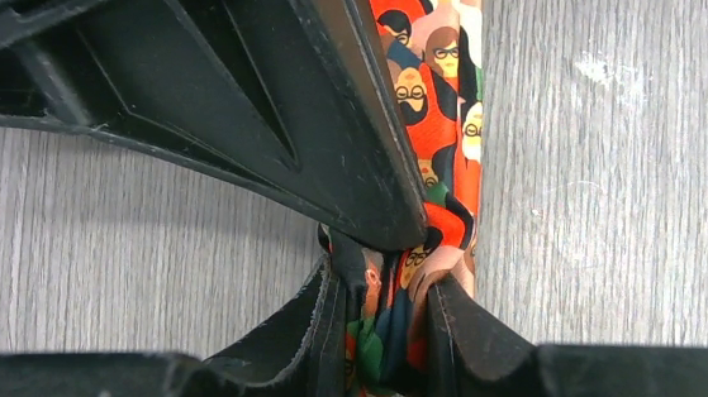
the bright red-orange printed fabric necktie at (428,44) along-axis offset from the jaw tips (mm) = 39
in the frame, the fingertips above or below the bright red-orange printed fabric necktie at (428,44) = below
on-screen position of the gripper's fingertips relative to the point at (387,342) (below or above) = above
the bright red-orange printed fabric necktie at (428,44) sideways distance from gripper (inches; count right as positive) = 0.5
